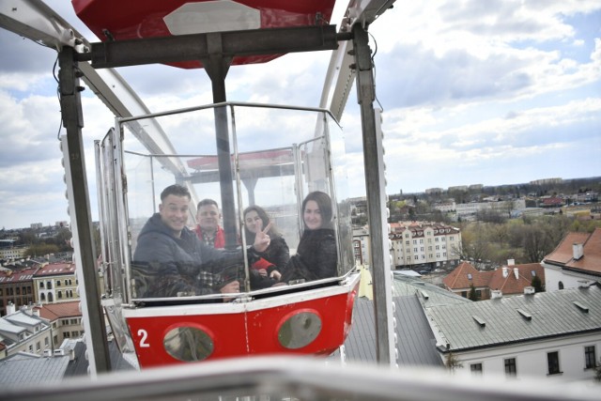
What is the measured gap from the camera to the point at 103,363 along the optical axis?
441 centimetres

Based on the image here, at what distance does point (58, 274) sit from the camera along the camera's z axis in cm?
2773

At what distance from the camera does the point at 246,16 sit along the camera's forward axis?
14.3ft

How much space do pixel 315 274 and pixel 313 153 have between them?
2.74ft

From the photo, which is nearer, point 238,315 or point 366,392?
point 366,392

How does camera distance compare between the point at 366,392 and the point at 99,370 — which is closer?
the point at 366,392

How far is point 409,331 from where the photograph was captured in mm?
26953

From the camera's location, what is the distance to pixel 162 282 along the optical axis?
3.70 meters

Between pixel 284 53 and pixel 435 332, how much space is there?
2405 centimetres

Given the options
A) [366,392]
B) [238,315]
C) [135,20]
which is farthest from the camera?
[135,20]

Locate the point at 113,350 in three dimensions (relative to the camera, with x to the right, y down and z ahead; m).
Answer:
(-3.58, 2.87, 11.12)

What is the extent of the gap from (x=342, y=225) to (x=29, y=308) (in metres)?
35.5

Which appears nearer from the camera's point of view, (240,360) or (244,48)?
(240,360)

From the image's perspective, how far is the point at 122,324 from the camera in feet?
12.9

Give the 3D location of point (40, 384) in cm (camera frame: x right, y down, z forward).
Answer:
(-31, 22, 70)

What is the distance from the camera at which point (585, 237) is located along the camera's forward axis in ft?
132

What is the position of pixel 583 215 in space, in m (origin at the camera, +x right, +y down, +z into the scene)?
(19.18, 1.02, 39.47)

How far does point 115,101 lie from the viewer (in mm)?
5605

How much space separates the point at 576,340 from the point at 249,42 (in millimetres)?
28955

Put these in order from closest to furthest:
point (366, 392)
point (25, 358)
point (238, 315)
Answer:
point (366, 392) → point (238, 315) → point (25, 358)

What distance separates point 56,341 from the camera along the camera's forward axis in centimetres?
3275

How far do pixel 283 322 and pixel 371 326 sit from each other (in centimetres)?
2054

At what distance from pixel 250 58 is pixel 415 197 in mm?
41004
